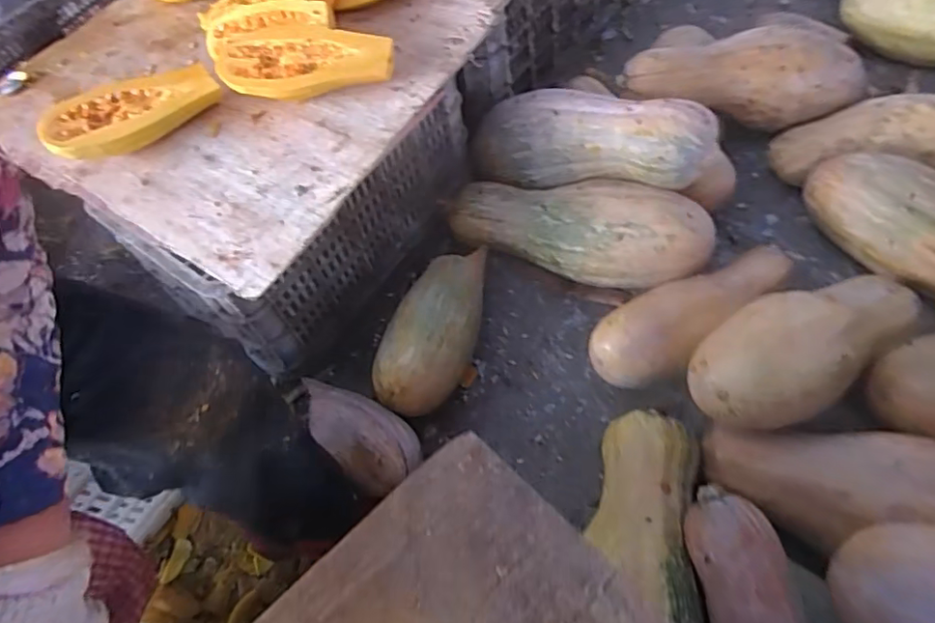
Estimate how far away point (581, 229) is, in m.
0.78
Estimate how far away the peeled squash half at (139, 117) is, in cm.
81.5
